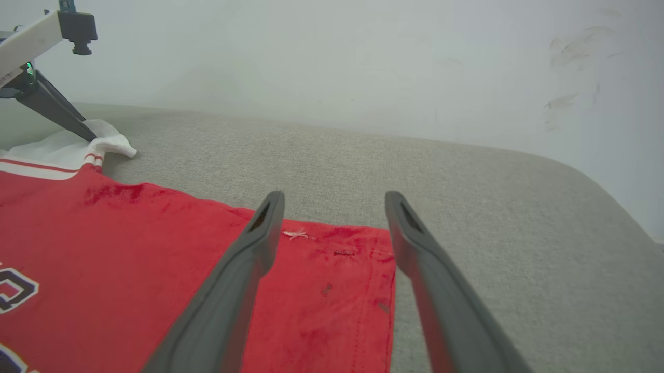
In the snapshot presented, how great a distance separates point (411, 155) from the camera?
1.013 ft

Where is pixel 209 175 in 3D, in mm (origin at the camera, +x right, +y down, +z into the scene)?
(-120, -7, 251)

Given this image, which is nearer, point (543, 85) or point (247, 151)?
point (247, 151)

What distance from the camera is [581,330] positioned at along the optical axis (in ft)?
0.512

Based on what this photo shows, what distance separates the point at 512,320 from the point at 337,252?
4.84 inches

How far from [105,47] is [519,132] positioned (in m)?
0.896

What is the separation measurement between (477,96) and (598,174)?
1.059ft

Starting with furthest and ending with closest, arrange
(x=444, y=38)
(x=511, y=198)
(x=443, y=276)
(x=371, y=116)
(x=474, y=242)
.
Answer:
(x=371, y=116) > (x=444, y=38) > (x=511, y=198) > (x=474, y=242) > (x=443, y=276)

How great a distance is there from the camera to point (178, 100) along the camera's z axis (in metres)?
0.589

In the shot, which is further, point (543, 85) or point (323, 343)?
point (543, 85)

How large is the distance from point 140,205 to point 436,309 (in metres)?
0.246

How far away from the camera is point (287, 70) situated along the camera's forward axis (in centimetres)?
49.5

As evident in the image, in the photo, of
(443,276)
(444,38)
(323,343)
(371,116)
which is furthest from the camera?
(371,116)

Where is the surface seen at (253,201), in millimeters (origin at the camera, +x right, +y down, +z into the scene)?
(-69, 17, 225)

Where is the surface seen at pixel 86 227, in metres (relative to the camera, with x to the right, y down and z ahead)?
(-0.195, 0.036, 0.194)

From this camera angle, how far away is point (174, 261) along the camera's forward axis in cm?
17.5

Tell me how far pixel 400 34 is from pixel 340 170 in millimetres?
299

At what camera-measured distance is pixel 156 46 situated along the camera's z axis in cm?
51.7

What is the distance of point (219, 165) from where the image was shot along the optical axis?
0.869 feet

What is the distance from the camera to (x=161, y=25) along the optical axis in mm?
487

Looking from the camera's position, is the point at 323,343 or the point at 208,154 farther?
the point at 208,154

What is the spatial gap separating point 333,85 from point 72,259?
45.0cm

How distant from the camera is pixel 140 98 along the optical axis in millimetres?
610
